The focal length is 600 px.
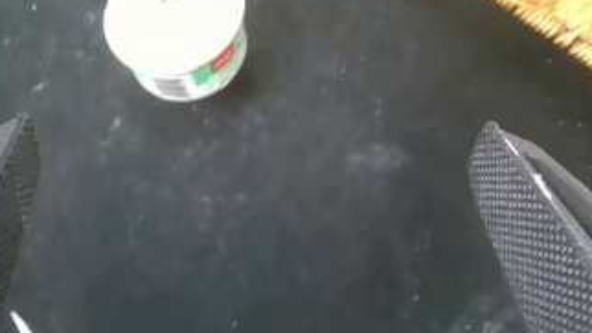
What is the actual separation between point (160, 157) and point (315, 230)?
0.083 m

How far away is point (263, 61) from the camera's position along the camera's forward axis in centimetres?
30.1

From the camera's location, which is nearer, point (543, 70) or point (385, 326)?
point (385, 326)

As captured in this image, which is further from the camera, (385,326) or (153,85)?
(153,85)

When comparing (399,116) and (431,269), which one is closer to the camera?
(431,269)

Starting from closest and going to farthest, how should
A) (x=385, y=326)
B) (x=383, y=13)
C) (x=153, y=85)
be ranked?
1. (x=385, y=326)
2. (x=153, y=85)
3. (x=383, y=13)

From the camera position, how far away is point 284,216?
0.900 ft

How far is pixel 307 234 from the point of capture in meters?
0.271

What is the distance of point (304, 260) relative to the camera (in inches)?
10.51

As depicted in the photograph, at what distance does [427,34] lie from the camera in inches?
11.77

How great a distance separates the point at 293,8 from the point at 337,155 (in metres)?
0.083

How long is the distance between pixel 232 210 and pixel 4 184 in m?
0.179

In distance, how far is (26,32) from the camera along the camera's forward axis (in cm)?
31.6

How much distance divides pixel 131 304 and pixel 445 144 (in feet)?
0.523

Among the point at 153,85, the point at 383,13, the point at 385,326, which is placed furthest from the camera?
the point at 383,13

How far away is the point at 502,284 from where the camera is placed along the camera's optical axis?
0.850ft

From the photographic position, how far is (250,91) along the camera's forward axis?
0.970ft

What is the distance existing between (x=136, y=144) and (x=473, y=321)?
0.171m

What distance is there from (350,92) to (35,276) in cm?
17.4

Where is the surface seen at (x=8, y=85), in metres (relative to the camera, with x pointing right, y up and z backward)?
(-0.156, 0.044, -0.306)

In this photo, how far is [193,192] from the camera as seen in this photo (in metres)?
0.281

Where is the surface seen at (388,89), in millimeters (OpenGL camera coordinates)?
(42, 36, -291)

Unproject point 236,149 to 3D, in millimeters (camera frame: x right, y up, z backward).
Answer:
(-29, 8, -286)
